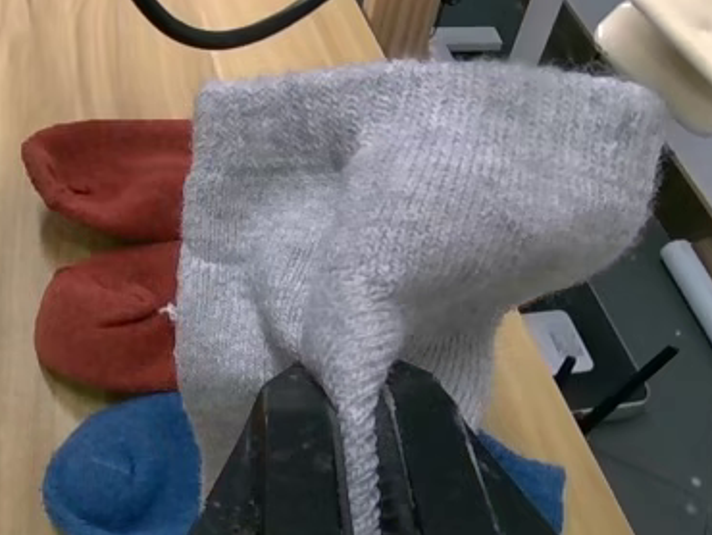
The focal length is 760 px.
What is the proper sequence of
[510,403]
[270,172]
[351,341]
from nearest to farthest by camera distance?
[351,341]
[270,172]
[510,403]

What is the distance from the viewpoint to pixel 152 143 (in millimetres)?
367

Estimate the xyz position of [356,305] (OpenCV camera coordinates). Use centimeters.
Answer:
(0.0, 0.5, 9.0)

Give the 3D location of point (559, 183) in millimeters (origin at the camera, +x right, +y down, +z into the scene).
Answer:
(24, -10, 93)

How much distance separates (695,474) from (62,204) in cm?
95.6

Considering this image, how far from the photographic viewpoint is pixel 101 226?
31.2 centimetres

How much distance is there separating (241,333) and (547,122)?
0.049 meters

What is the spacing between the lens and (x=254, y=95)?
0.106m

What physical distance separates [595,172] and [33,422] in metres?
0.229

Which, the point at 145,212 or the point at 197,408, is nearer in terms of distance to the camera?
the point at 197,408

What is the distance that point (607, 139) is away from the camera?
0.093m

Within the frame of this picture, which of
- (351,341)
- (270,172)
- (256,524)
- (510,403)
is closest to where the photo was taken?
(256,524)

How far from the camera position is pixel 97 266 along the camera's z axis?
300 millimetres

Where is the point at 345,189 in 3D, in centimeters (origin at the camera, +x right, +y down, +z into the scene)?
(-0.2, -1.0, 10.0)

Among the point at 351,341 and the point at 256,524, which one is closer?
the point at 256,524

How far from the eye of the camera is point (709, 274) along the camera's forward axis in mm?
1203

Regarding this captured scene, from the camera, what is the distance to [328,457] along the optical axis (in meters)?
0.073

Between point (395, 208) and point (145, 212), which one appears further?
point (145, 212)

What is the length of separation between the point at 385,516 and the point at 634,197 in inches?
1.98

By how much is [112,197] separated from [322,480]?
28.8 centimetres

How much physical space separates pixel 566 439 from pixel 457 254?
0.237m

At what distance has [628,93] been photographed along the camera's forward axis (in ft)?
0.306

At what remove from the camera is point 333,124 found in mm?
103
